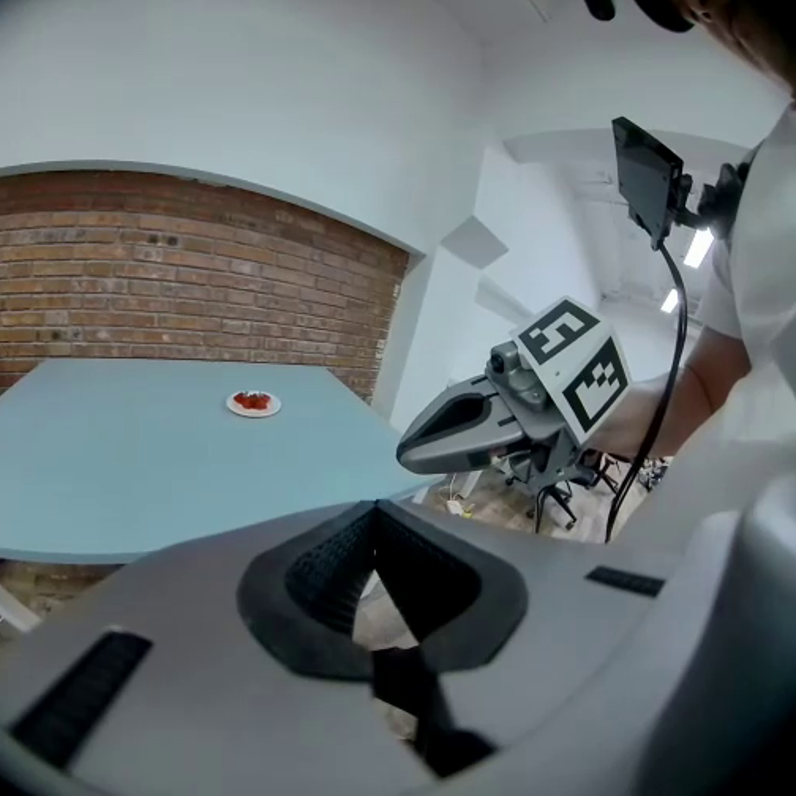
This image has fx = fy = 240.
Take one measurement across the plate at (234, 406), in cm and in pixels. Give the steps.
Real span ≈ 15.1 cm
Opposite edges: (226, 404), (280, 404)
Apparent span = 280 - 226 = 54 px
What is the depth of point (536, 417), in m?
0.149
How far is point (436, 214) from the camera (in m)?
1.008
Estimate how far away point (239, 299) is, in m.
0.833
